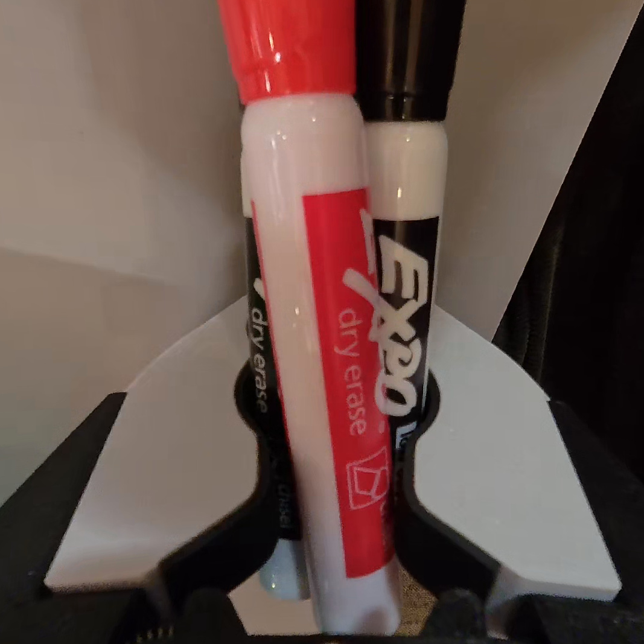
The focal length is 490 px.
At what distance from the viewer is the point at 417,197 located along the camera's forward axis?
0.249 ft

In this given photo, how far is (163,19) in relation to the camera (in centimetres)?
11.6

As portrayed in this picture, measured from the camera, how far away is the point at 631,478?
7.4cm

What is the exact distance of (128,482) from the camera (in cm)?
7.6

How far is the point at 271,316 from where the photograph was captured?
74mm

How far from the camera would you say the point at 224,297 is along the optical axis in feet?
0.470

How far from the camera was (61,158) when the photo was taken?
0.122 metres

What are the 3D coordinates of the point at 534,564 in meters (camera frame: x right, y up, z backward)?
(0.028, -0.032, -0.062)

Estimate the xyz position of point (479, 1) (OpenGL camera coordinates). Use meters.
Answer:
(0.041, 0.082, -0.128)

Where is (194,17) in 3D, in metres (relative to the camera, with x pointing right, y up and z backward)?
(-0.029, 0.070, -0.117)

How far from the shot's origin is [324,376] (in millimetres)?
74

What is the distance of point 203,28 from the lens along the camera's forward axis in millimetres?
118
